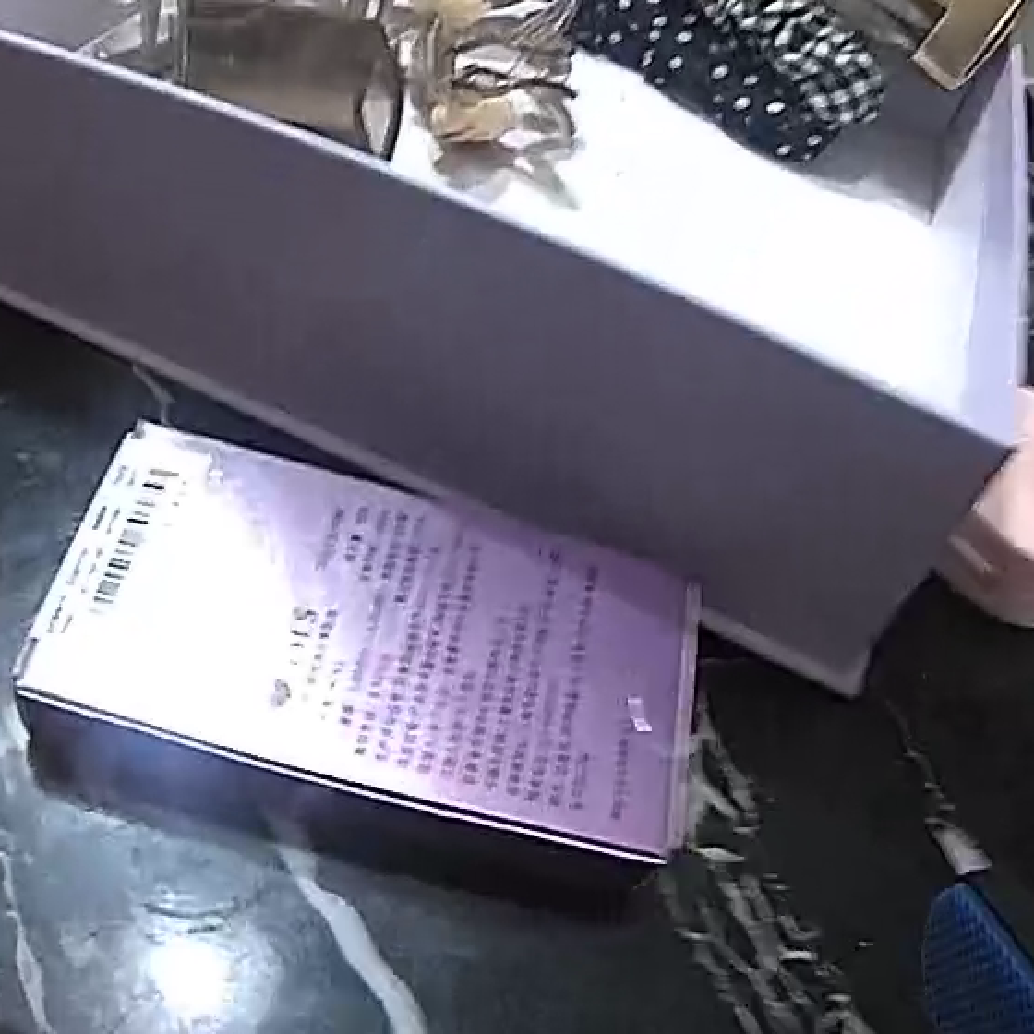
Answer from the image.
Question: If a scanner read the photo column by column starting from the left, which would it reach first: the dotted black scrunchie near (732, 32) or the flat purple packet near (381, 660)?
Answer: the flat purple packet

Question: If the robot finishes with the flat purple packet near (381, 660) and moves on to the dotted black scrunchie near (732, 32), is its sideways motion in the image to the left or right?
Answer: right

